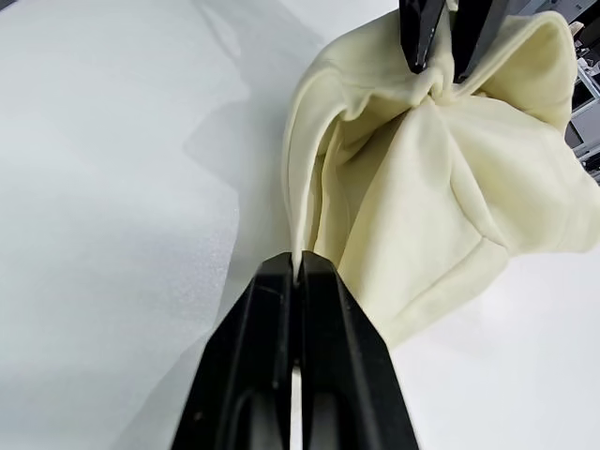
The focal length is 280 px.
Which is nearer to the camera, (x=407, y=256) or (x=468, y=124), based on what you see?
(x=407, y=256)

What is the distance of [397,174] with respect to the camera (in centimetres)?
11.1

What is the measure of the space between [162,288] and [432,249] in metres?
0.107

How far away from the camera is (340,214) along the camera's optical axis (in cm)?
12.3

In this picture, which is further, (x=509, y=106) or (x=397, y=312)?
(x=509, y=106)

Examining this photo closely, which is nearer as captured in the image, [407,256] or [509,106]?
[407,256]

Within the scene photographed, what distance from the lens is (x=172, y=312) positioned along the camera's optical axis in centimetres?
10.1

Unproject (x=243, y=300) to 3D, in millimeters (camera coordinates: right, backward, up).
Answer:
(-14, -70, -15)

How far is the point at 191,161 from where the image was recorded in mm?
128

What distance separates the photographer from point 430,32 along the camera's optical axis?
12.0cm

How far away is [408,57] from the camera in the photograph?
0.127 meters

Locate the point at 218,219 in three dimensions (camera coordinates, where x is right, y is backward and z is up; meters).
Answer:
(-0.034, -0.123, 0.008)

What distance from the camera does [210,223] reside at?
12.0 centimetres

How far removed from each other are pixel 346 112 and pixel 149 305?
0.344 ft

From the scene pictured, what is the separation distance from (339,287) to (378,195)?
5.0cm

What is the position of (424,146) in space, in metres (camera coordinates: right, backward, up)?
(0.054, -0.122, 0.040)

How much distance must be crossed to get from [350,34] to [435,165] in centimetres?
7.6

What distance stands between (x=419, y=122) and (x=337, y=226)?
5.8cm

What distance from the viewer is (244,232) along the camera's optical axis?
12.4 cm

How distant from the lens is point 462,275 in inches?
5.20

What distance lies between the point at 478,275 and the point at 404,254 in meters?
0.058
